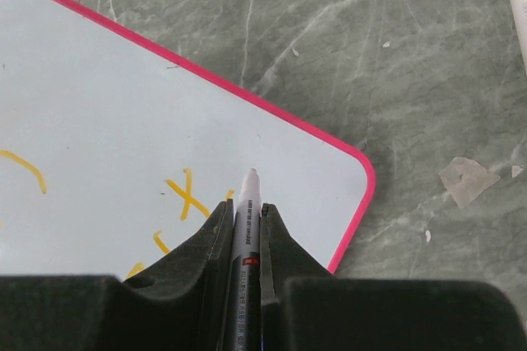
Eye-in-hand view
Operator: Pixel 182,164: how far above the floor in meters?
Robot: 0.103 metres
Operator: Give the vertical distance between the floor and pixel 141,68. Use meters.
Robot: 0.131 metres
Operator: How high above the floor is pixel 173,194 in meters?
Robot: 0.100 metres
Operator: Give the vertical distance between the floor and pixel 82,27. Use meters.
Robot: 0.153 metres
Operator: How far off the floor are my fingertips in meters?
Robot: 0.169 metres
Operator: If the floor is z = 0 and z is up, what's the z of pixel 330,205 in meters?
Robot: 0.053 metres
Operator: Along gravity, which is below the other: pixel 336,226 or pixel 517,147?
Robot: pixel 517,147
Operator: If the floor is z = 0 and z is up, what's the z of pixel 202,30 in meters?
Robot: 0.000 metres
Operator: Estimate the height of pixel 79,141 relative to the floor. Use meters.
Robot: 0.135 metres
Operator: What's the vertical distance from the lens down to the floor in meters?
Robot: 0.306 metres
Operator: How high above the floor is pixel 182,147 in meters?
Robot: 0.106 metres
